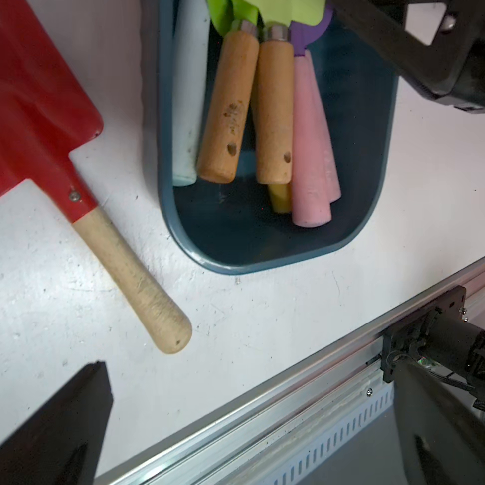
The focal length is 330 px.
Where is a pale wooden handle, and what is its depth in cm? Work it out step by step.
Location: (133, 282)
Opposite edges: (89, 212), (182, 347)
Apparent size = sqrt((182 - 89)^2 + (347 - 212)^2) = 164 px
Real size ≈ 8.6 cm
Depth = focal length * real size / apparent size = 330 * 8.6 / 164 = 17.3 cm
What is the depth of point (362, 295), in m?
0.37
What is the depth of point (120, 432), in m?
0.23
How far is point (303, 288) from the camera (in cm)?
30.9
